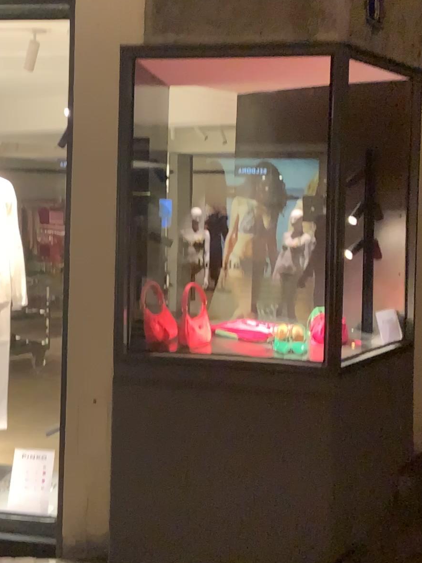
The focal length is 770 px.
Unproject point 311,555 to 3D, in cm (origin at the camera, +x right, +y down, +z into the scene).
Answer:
(43, 118, 348)

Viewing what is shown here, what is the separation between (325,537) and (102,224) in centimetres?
171

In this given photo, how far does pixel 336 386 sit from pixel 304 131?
1.65 meters

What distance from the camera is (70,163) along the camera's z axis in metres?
3.55

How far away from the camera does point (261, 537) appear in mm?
3515

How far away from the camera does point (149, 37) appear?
334 centimetres

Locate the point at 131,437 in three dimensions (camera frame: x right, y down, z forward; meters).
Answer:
(-0.37, 0.71, 3.61)

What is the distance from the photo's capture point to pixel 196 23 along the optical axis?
3323mm

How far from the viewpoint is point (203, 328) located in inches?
149

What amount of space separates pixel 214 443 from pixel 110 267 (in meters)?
0.92

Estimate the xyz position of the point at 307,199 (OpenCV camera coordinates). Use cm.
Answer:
(54, -46, 431)

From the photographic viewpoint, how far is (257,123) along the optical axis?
476 centimetres

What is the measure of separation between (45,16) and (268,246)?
1998 millimetres

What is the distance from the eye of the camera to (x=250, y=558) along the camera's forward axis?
138 inches

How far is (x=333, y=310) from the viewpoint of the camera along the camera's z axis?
11.3ft

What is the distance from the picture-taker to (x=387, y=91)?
3.97m
